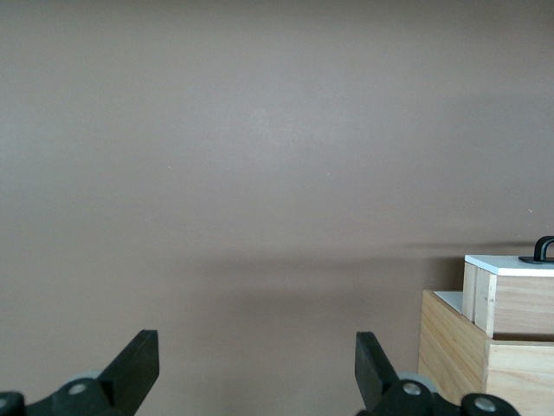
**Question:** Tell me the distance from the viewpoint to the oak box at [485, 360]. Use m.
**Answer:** ~0.403 m

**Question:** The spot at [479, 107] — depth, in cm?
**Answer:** ~56.4 cm

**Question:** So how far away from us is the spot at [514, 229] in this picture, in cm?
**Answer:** ~58.6 cm

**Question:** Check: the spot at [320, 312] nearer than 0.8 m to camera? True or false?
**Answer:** true

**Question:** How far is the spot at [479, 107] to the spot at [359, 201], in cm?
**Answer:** ~25.6 cm

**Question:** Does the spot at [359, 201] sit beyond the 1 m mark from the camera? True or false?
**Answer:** false

